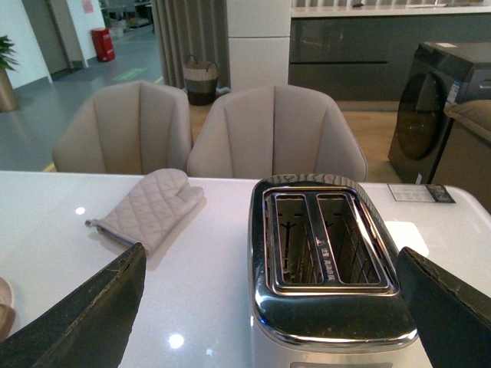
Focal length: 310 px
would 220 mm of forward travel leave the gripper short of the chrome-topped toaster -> no
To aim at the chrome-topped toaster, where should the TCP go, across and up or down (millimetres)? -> 63 mm right; 149 mm down
